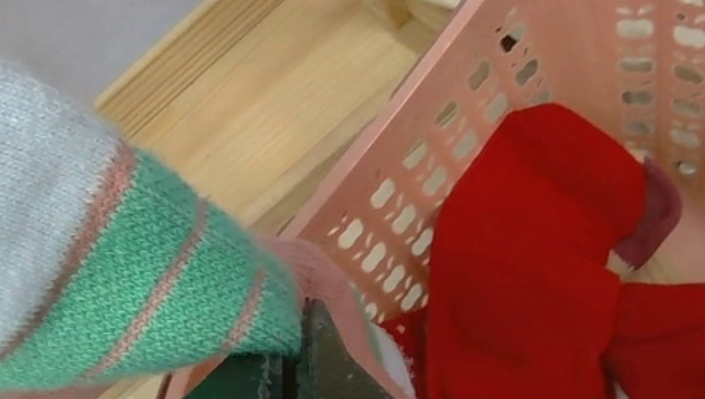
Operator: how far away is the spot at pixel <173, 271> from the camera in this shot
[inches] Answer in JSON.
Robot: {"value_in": 3.9}
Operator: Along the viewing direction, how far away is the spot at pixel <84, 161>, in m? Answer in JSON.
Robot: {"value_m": 0.092}
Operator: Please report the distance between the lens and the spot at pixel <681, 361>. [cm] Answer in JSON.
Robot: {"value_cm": 25.9}
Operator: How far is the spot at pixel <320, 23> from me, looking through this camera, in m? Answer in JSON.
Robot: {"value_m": 0.571}
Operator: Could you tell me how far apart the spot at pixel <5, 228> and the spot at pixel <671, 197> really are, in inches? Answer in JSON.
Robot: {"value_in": 11.5}
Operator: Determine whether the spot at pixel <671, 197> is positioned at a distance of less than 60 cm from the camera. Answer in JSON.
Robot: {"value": true}
